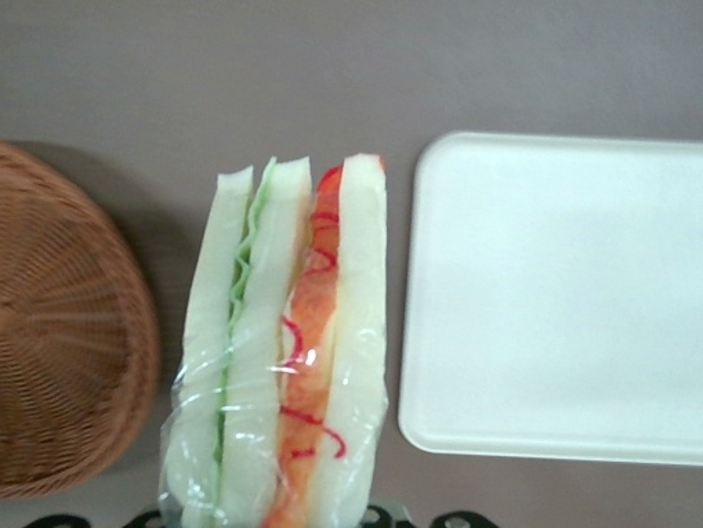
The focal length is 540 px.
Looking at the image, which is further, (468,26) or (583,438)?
(583,438)

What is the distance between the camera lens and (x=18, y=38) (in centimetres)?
39.8

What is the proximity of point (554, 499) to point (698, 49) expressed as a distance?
378mm

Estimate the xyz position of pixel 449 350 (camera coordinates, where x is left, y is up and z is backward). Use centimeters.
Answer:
(-8.1, -7.1, -43.8)

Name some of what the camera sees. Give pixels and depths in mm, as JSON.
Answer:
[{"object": "round reddish-brown wicker basket", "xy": [3, 318], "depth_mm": 430}, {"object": "cream-beige tray", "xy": [609, 299], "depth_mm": 424}, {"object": "sandwich", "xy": [282, 372], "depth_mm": 106}]

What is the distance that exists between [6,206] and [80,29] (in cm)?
14.4

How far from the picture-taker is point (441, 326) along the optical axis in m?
0.43

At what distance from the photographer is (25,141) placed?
41.4 centimetres

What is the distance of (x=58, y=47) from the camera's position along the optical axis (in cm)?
39.8

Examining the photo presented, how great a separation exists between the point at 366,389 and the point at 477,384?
0.36 m

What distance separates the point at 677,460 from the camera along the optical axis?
455 millimetres

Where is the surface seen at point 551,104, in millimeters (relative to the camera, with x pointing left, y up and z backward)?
(-145, 115, -395)

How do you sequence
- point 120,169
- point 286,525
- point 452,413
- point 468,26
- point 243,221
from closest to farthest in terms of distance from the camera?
1. point 286,525
2. point 243,221
3. point 468,26
4. point 120,169
5. point 452,413

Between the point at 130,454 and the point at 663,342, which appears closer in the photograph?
the point at 663,342

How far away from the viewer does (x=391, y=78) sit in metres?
0.40

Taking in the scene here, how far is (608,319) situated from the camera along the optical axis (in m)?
0.43

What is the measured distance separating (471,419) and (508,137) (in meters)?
0.23

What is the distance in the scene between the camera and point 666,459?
0.46m
